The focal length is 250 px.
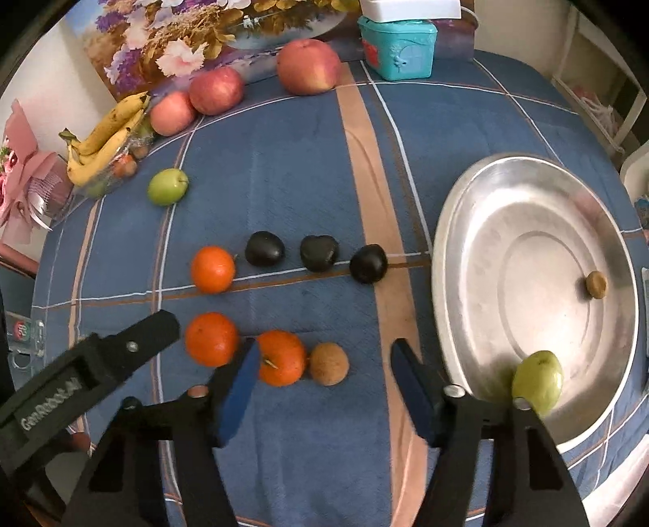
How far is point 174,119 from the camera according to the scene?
0.244 m

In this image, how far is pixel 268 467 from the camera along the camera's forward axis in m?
0.140

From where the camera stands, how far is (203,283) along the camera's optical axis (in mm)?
165

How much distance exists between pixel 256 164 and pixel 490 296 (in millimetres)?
223

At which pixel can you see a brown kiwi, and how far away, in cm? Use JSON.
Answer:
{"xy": [328, 363], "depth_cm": 13.7}

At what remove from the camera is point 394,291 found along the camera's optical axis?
0.160 metres

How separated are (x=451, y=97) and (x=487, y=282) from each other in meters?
0.215

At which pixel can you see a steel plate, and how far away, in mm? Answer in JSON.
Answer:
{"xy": [466, 226], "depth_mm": 149}

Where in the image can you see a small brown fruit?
(596, 284)

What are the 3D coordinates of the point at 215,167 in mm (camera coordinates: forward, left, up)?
(222, 111, 115)

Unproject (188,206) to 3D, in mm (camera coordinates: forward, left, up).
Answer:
(217, 135, 73)

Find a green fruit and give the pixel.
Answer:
[536, 381]

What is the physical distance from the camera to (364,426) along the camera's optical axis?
0.457 feet

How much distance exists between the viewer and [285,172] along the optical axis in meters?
0.199

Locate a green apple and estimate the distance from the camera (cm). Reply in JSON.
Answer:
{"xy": [167, 187], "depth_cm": 20.1}

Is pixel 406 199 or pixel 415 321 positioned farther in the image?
pixel 406 199

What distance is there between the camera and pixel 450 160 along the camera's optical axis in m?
0.173

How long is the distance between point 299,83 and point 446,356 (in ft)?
0.940

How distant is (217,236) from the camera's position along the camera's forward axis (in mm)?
198

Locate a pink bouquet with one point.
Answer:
(24, 178)

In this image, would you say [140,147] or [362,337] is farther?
[140,147]

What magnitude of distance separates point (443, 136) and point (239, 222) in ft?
0.647

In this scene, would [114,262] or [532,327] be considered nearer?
[532,327]
